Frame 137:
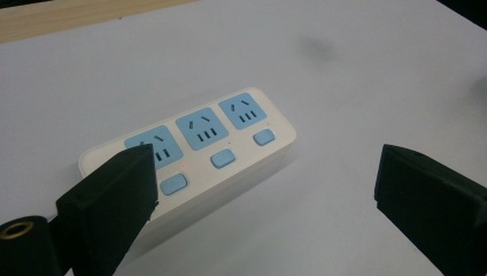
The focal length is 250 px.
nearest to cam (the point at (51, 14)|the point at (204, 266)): the point at (204, 266)
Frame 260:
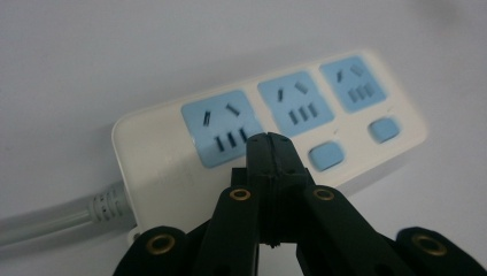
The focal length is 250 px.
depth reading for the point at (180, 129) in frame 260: 12 centimeters
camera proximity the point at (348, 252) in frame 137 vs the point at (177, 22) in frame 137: the point at (348, 252) in frame 137
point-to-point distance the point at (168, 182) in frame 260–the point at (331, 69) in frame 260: 11 centimeters
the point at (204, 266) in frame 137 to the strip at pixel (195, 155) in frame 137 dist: 8 centimeters
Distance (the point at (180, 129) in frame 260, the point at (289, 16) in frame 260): 14 centimeters
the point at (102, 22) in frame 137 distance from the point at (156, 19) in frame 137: 6 centimeters
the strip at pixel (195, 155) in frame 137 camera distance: 19 centimeters
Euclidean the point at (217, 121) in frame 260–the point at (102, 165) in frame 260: 7 centimeters
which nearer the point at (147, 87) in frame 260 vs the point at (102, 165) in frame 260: the point at (102, 165) in frame 260
